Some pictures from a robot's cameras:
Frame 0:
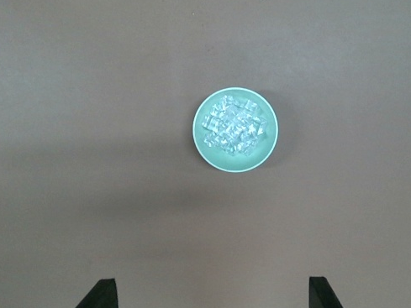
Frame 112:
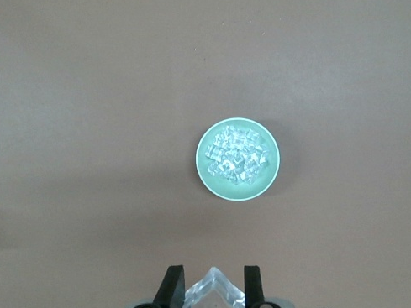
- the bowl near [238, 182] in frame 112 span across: 0.14 metres
